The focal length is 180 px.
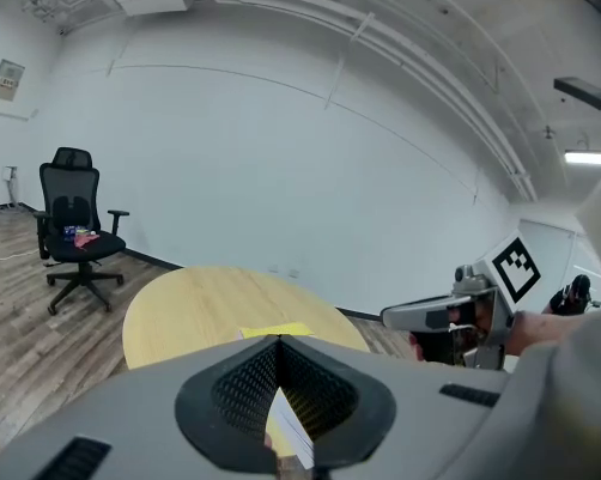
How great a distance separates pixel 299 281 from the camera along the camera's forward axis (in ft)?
6.36

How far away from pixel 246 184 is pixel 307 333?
5.041 feet

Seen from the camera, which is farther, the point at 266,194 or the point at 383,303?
the point at 383,303

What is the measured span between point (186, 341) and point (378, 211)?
81.44 inches

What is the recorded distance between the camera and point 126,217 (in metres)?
1.42

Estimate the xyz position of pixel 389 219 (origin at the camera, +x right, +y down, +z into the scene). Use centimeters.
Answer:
(102.0, -23.7, 200.1)

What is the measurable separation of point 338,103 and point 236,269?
6.340 feet

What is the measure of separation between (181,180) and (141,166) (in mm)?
490

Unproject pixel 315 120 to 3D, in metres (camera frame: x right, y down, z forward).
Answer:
(0.171, -1.182, 1.634)

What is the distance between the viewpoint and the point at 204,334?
288 mm

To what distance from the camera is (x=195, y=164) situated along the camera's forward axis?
1493 mm

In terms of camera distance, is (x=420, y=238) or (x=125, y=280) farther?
(x=420, y=238)

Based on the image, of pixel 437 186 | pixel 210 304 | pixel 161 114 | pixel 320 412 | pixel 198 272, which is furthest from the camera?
pixel 437 186

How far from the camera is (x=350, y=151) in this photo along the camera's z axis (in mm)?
1761

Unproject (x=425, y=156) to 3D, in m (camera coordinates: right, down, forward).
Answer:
(1.553, -1.034, 1.952)

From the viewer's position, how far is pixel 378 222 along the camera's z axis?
197.7 cm

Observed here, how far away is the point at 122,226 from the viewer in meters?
1.43

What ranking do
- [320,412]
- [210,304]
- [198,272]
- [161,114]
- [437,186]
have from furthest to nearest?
[437,186] > [161,114] > [198,272] > [210,304] > [320,412]

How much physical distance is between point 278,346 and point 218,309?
0.36 meters

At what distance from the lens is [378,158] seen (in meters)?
1.83

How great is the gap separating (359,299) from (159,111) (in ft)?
10.06

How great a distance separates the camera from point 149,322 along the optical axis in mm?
247

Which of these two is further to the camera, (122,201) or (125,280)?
(122,201)
